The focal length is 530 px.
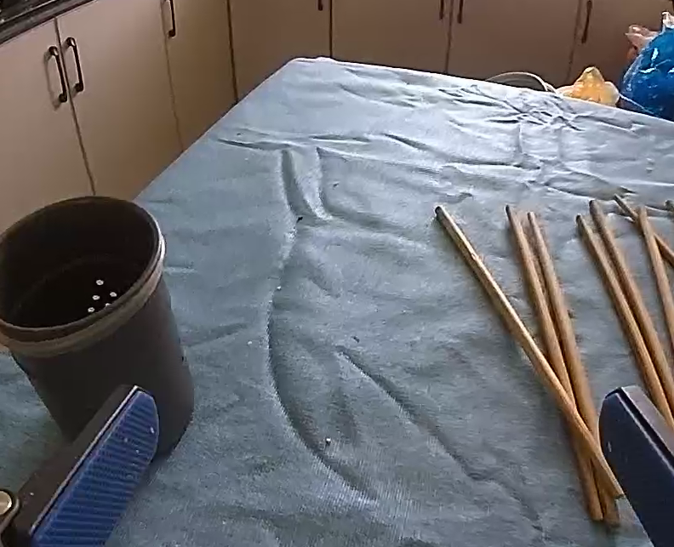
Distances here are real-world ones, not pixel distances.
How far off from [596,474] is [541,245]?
0.172 metres

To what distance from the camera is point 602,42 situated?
124.1 centimetres

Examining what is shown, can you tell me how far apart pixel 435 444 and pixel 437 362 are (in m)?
0.051

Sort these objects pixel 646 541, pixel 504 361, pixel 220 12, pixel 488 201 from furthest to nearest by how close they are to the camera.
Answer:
pixel 220 12, pixel 488 201, pixel 504 361, pixel 646 541

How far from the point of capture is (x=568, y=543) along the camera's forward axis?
0.193 metres

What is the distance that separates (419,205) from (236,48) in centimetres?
149.0

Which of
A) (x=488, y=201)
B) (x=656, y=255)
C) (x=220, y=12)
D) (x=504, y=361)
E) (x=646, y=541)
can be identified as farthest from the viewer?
(x=220, y=12)

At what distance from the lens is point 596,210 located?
0.371m

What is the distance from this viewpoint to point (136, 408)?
10.5 centimetres

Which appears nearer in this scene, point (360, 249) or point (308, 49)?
point (360, 249)

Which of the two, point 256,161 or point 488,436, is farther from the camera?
point 256,161

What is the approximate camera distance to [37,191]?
0.978m

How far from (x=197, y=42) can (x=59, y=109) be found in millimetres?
590

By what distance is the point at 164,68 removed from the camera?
4.298 ft

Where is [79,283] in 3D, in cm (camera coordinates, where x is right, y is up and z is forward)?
(-12.1, -0.6, 22.5)

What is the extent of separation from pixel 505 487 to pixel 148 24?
4.404ft

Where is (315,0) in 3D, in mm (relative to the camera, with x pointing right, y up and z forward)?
(-79, 827, 1440)

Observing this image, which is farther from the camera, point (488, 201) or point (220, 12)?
point (220, 12)

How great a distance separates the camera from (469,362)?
274 millimetres

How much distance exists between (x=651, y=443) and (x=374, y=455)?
0.167 metres

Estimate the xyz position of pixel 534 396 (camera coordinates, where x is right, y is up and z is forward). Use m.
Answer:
(0.102, -0.066, 0.255)

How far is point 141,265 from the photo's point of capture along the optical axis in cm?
21.4

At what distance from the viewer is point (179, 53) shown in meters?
1.359
